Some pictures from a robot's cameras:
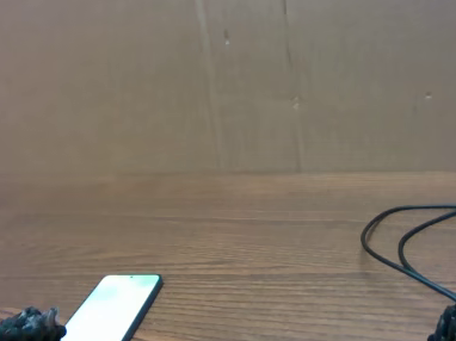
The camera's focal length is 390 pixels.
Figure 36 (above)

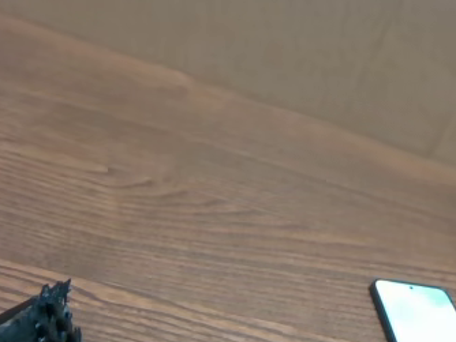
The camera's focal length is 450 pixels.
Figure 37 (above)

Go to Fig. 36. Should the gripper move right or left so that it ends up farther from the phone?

Right

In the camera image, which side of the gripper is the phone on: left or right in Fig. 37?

Right

